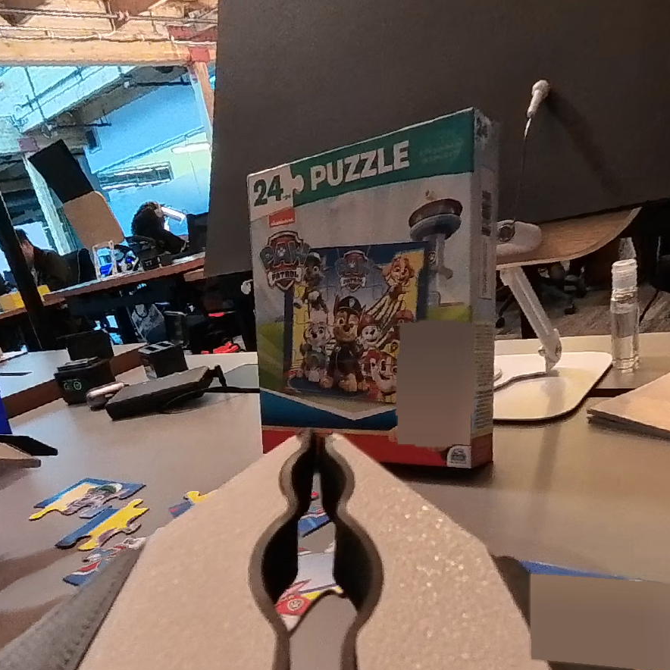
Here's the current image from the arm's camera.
Between the puzzle box near <372, 299> and the surface at <608, 222>, the distance is 150 millimetres.
From the look of it, the surface at <515, 496> is 362 millimetres from the camera.
The direct distance between the surface at <331, 367> and the surface at <226, 96> works out to 328 millimetres.
Seen from the camera, the surface at <381, 507> lies at a depth of 102 millimetres.
